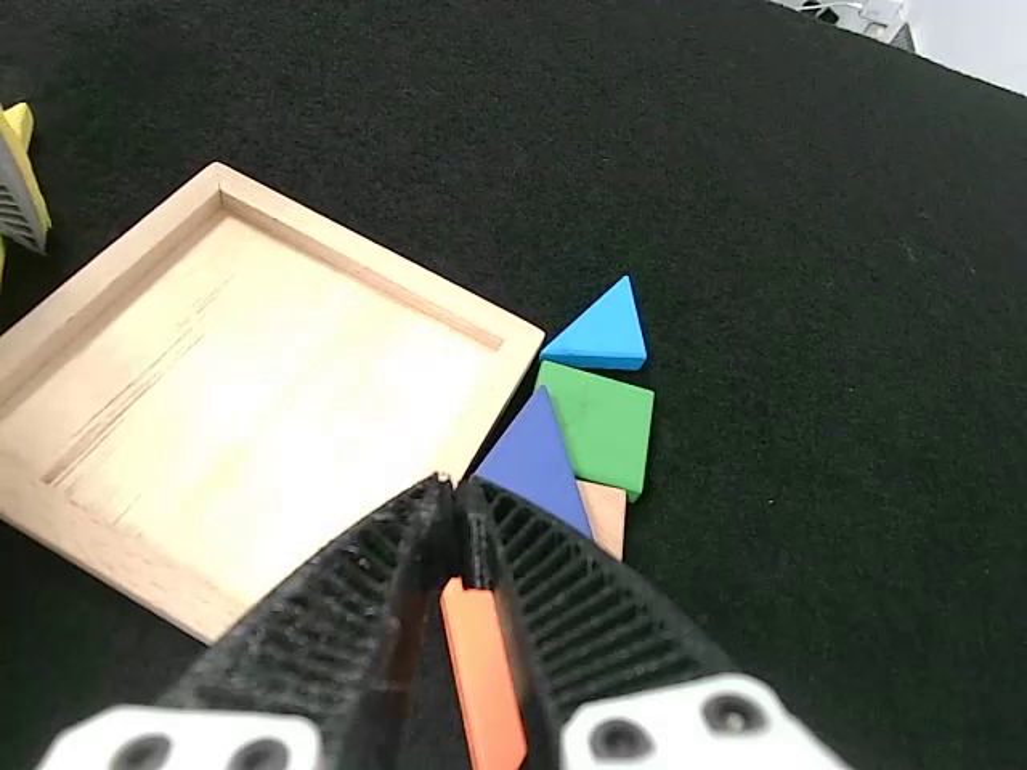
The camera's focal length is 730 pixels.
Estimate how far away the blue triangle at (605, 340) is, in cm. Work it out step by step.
Real size ≈ 2.5 cm
Edges: (581, 313), (633, 371)
Size in pixels = √((633 − 581)² + (371 − 313)²) = 78 px
Distance from the camera = focal length × real size ÷ size in pixels = 730 × 2.5 ÷ 78 = 23.4 cm
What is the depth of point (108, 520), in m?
0.179
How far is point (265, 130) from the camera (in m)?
0.257
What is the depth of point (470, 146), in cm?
26.9
